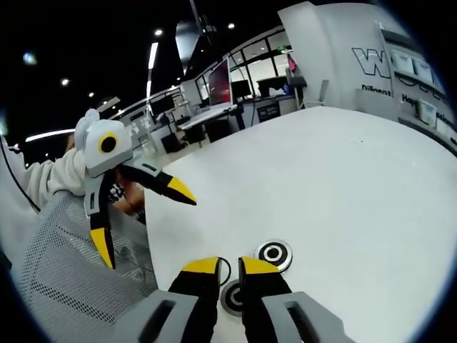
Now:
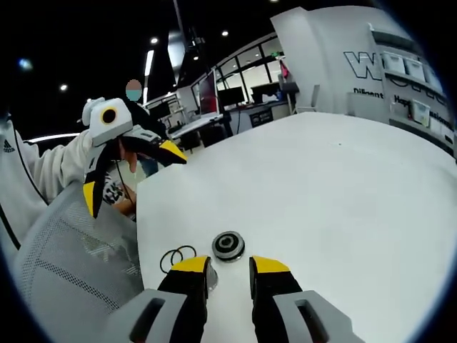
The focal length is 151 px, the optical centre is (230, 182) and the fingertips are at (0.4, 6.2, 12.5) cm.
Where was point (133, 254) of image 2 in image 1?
[140, 254]
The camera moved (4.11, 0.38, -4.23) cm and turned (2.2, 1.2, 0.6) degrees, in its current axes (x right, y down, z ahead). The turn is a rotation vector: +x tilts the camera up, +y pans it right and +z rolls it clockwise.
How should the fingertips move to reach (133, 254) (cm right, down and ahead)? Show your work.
In image 1: (140, 254)
Lens distortion: too large to triangulate
Depth: about 23.0 cm
Right of the camera: about -19.1 cm
Down from the camera: about 14.3 cm
From the fingertips = (right, down, depth) - fingertips = (-19.1, 14.3, 23.0) - (0.4, 6.2, 12.5) = (-19.5, 8.1, 10.5) cm
Is that point where the fingertips would close? no
